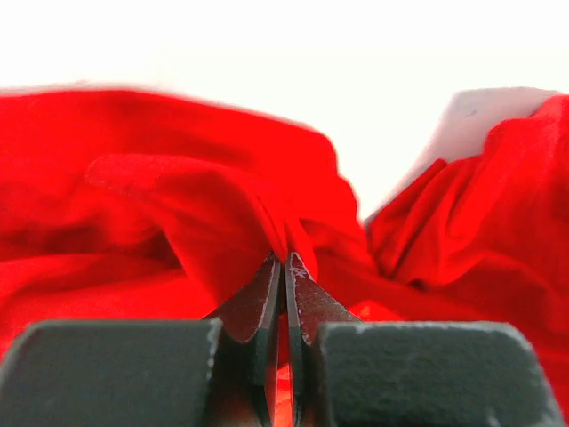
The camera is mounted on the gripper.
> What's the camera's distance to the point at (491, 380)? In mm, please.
About 30 mm
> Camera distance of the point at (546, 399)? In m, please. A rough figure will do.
About 0.03 m
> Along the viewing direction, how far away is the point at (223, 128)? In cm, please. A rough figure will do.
About 15 cm
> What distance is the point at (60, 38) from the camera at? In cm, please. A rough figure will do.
About 13 cm
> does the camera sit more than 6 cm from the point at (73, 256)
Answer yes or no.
Yes
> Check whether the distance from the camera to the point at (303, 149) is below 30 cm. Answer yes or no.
Yes
